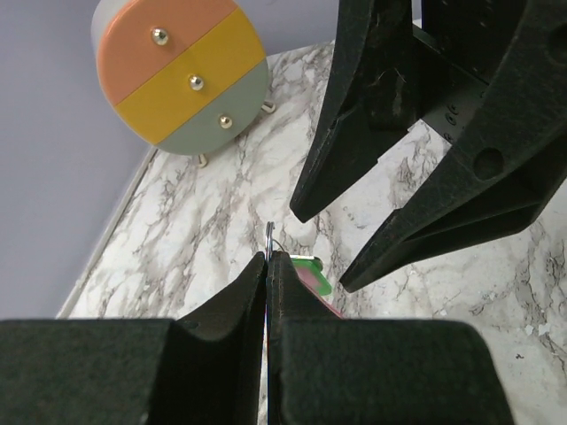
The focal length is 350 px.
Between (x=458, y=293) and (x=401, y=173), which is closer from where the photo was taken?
(x=458, y=293)

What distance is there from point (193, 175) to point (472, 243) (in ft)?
1.759

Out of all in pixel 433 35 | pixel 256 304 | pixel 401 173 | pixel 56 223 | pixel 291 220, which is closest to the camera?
pixel 256 304

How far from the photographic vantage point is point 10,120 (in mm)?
522

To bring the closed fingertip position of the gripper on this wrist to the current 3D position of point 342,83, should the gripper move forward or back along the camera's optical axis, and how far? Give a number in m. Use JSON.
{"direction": "back", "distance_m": 0.020}

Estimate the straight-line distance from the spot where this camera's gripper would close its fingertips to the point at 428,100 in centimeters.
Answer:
10.0

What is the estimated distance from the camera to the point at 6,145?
520 millimetres

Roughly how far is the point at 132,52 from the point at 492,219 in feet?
1.524

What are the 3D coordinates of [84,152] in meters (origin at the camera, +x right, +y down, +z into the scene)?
(-0.365, -0.116, 0.622)

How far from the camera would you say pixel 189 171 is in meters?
0.625

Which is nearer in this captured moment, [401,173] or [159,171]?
[401,173]

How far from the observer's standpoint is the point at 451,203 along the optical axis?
0.104 meters

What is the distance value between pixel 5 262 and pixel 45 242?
0.202 feet

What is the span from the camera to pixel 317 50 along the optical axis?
2.134 ft

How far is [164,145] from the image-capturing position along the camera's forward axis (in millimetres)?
538

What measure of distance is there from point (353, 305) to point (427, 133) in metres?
0.241

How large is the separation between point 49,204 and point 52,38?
0.277m

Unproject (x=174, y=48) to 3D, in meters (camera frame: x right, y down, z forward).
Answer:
(-0.149, -0.226, 0.460)

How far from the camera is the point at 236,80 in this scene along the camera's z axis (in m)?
0.524

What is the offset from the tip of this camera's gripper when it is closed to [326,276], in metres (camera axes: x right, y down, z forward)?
(0.053, 0.050, 0.252)

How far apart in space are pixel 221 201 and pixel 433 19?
453 millimetres

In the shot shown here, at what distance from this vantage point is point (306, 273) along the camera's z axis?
17.1cm

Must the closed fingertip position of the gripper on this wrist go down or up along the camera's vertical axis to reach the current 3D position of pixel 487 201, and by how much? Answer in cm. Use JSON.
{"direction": "up", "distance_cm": 2.4}

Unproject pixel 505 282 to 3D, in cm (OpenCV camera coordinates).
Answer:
(20.3, 6.0, 32.0)

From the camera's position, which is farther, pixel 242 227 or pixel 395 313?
pixel 242 227

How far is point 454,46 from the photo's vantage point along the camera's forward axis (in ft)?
0.391

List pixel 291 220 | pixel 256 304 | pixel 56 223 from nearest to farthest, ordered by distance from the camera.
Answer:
pixel 256 304
pixel 291 220
pixel 56 223
